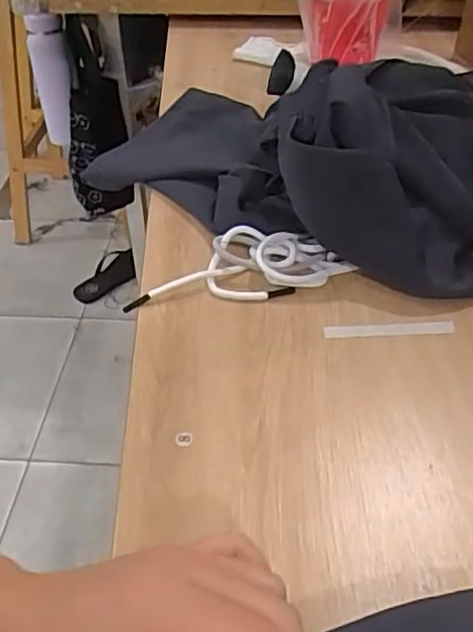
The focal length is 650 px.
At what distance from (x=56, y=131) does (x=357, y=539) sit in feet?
3.938

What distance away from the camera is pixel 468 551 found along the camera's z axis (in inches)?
14.64

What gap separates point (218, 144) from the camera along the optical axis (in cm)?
68.2

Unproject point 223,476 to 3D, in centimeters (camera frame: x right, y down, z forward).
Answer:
(-0.8, 9.8, 41.0)

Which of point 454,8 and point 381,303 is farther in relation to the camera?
point 454,8

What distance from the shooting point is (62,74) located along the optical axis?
1256mm

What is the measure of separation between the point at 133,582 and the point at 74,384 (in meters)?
1.295

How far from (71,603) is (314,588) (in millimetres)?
169

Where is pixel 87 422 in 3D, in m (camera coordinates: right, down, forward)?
(-0.318, 0.225, 1.405)

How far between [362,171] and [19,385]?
118.7cm

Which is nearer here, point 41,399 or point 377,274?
point 377,274

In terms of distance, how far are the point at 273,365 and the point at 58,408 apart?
105.4 centimetres

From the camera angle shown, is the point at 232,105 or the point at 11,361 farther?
the point at 11,361

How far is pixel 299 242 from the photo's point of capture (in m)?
0.553

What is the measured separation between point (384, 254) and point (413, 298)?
0.042m

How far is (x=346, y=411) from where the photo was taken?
1.464 feet

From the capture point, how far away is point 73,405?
4.712 ft

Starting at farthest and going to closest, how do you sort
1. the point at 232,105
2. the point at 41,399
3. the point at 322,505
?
the point at 41,399, the point at 232,105, the point at 322,505

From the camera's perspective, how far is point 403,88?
0.587m

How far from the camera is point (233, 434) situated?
431 mm

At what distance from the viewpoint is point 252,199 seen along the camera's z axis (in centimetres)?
58.1

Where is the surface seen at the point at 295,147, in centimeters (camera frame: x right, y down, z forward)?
(4.5, -12.9, 49.2)

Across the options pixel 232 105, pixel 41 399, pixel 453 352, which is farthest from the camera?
pixel 41 399
